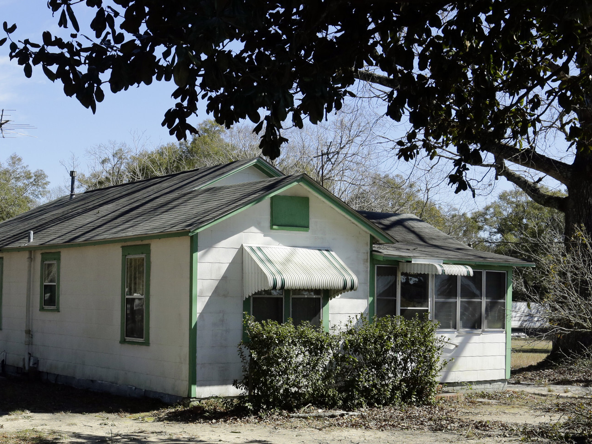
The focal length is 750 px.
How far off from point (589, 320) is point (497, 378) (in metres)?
7.59

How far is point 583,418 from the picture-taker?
31.7 ft

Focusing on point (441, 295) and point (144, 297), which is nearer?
point (144, 297)

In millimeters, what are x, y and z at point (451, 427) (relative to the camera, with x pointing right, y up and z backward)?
(2291, -3035, -11195)

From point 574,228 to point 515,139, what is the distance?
34.3ft

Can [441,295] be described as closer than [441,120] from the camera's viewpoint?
No

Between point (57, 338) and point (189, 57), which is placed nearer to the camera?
point (189, 57)

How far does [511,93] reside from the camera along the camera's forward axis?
9537 millimetres

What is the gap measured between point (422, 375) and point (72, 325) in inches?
275

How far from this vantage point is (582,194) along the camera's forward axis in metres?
20.4

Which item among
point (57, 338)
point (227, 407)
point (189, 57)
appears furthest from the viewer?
point (57, 338)

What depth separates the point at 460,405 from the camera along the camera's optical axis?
13872 mm

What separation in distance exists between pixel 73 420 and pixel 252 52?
21.3 feet

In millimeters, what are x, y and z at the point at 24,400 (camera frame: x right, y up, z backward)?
(-4860, -3195, -13081)

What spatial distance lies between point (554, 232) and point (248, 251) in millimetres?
9635

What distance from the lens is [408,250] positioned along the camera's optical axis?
15626mm

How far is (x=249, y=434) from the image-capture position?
1013 centimetres

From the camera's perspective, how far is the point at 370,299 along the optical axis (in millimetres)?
14676

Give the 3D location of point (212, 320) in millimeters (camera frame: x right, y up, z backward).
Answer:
(-1356, -1598, -12148)

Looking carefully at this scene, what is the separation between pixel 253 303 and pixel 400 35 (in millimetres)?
5048

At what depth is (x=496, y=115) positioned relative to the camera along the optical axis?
9.65 m

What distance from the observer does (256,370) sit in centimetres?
1156

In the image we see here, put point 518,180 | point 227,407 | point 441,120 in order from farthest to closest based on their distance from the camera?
point 518,180 → point 227,407 → point 441,120
